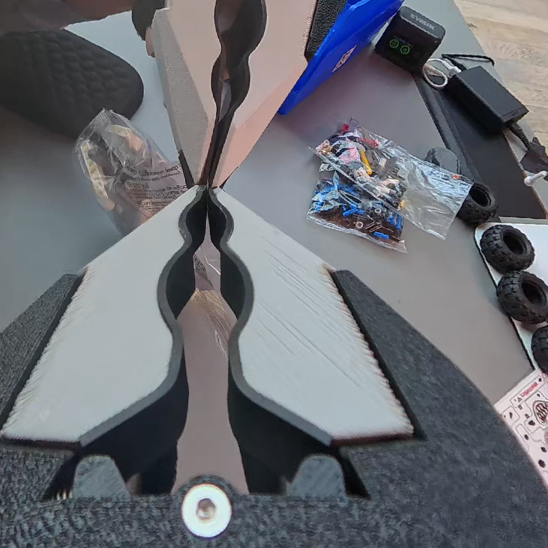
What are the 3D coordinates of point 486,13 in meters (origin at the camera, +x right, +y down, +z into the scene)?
(1.147, -1.471, 2.450)

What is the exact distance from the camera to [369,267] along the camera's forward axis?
0.465 metres

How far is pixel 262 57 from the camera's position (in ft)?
0.509

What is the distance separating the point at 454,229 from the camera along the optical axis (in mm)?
536

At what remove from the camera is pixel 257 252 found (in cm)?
10.3

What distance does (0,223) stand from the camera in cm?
33.6

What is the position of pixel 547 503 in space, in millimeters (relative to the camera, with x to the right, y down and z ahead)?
(35, 29, 66)

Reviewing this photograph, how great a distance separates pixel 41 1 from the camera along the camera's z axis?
27.6 cm

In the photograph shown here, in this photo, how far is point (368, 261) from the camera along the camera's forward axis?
46.9cm

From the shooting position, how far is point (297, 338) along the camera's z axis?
0.083m

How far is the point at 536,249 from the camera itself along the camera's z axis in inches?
22.24

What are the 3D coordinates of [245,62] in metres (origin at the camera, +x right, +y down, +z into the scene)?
(-0.012, -0.080, 0.154)
